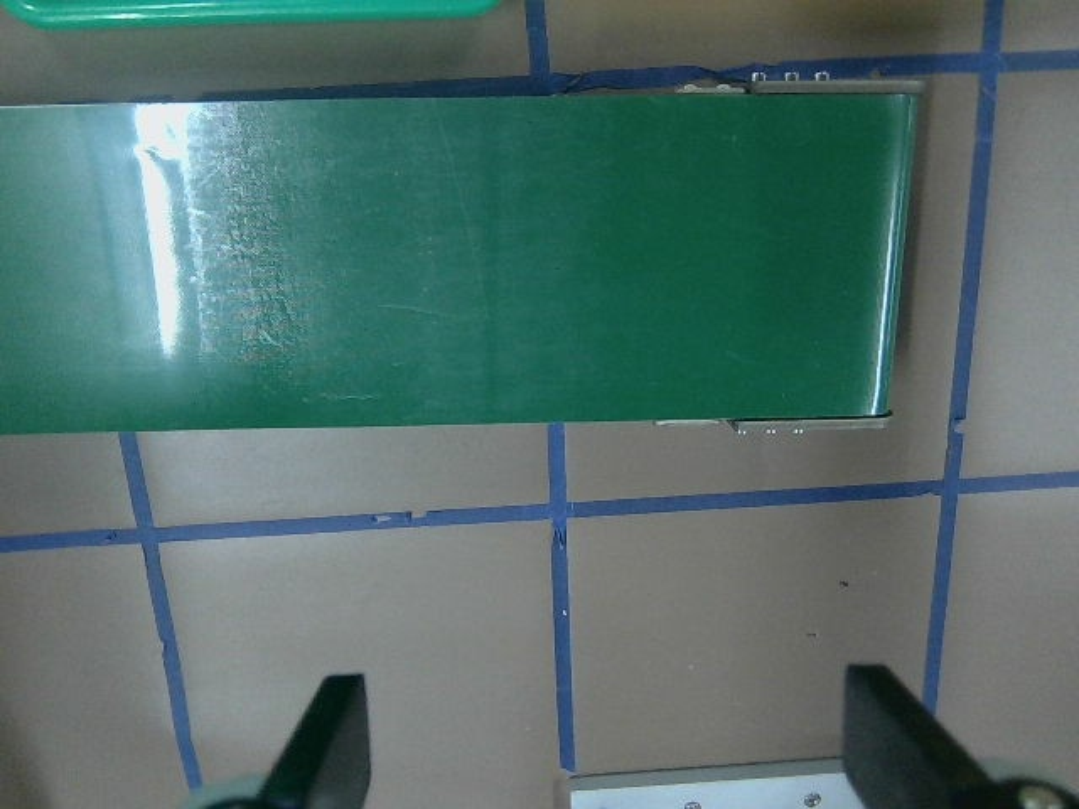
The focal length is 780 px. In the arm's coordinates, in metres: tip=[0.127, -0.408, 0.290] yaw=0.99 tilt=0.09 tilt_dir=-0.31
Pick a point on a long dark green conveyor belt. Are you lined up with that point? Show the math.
Long dark green conveyor belt: at (597, 257)
Going straight down, the gripper lands at: (551, 401)
Gap right in the image ≈ 0.021 m
Gap up in the image ≈ 0.082 m
Image right, in the arm's axes = (cos(yaw), sin(yaw)) = (cos(0.99), sin(0.99)) = (0.549, 0.836)
Image up, in the arm's axes = (-sin(yaw), cos(yaw)) = (-0.836, 0.549)
Move = gap right × image right + gap up × image up = 0.021 × (0.549, 0.836) + 0.082 × (-0.836, 0.549) = (-0.057, 0.063) m
Goal = tip + move = (0.127, -0.408) + (-0.057, 0.063) = (0.070, -0.345) m
Distance to move = √((-0.057)² + 0.063²) = 0.085 m
Lined up (within 0.02 m)? 0.085 ≥ 0.02, so no
